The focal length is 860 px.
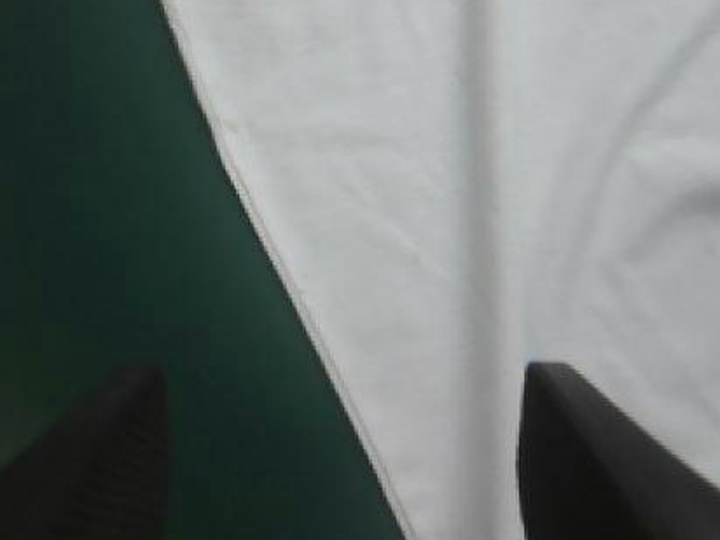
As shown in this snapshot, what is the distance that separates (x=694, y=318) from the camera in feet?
1.182

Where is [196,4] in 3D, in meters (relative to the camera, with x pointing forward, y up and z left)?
(0.363, 0.114, 0.070)

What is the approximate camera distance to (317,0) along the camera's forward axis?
366 millimetres

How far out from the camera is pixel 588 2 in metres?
0.372

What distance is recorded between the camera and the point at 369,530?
0.341 m

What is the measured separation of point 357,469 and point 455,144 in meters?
0.138

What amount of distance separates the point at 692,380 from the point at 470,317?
0.092 m

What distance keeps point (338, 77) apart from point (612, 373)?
16.6cm

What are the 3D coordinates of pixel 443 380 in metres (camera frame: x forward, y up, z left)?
(0.350, -0.044, -0.033)

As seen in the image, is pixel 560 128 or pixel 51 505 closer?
pixel 51 505

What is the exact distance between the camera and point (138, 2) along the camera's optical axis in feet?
1.179

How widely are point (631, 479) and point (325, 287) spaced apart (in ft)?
0.866

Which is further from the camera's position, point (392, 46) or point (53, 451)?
point (392, 46)

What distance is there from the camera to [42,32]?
35.5 cm

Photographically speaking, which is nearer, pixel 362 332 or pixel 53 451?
pixel 53 451

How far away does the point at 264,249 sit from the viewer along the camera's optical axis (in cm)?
34.9

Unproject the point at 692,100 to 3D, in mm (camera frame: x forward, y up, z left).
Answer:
(371, 73, -143)

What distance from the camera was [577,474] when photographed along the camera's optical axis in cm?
9.8

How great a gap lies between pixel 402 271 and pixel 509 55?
104mm

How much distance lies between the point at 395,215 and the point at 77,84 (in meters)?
0.143

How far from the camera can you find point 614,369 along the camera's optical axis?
35.5 centimetres
